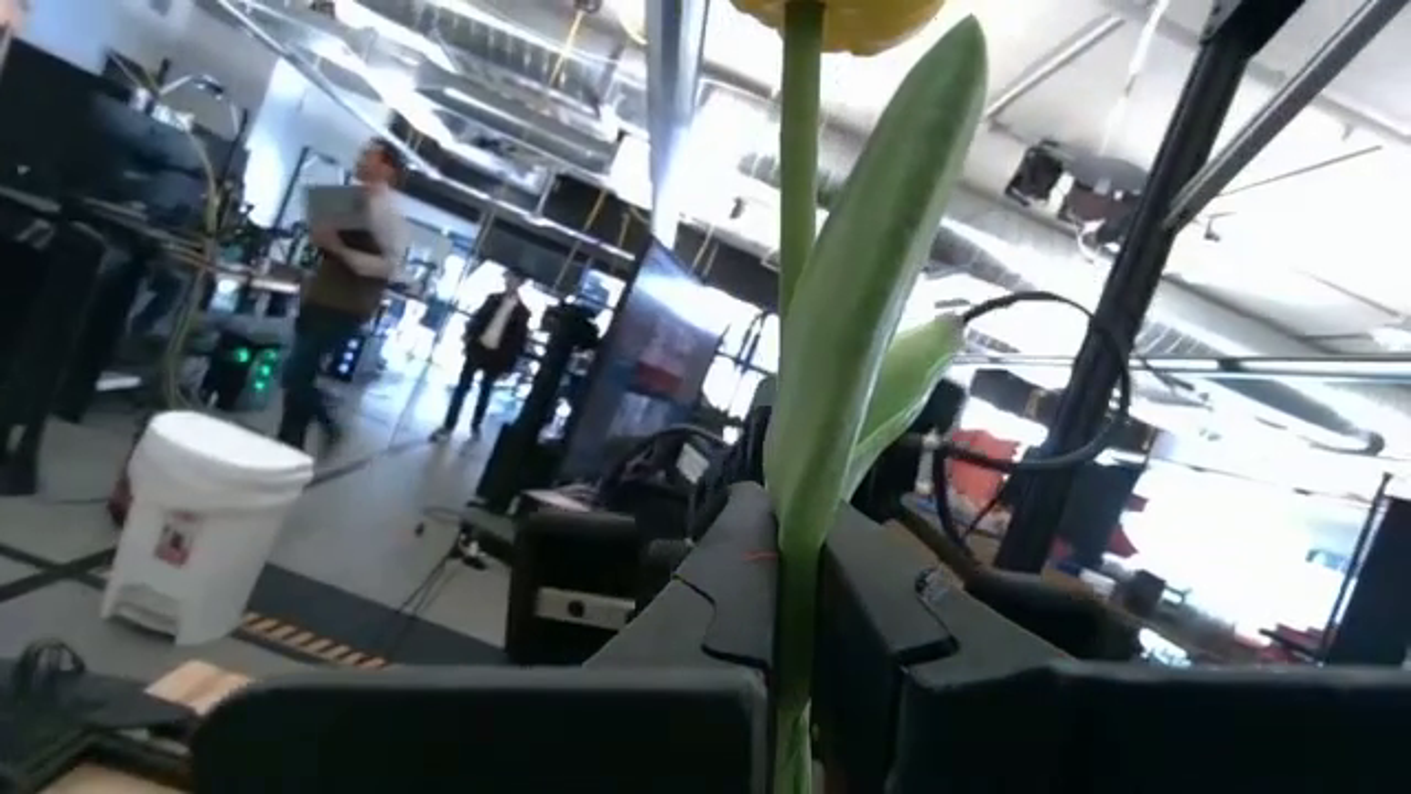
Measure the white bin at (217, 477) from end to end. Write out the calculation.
Real span ≈ 66.9 cm
Endpoints: (154, 629), (238, 425)
Apparent span = √((238 − 154)² + (629 − 425)²) = 221 px
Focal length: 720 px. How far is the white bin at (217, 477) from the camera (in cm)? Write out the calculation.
Depth = focal length × real span ÷ apparent span = 720 × 66.9 ÷ 221 = 218.0 cm
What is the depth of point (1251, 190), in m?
3.489
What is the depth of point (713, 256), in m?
5.147
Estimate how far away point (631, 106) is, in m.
4.833
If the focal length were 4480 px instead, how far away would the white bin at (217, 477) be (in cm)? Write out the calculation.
Depth = focal length × real span ÷ apparent span = 4480 × 66.9 ÷ 221 = 1356.2 cm
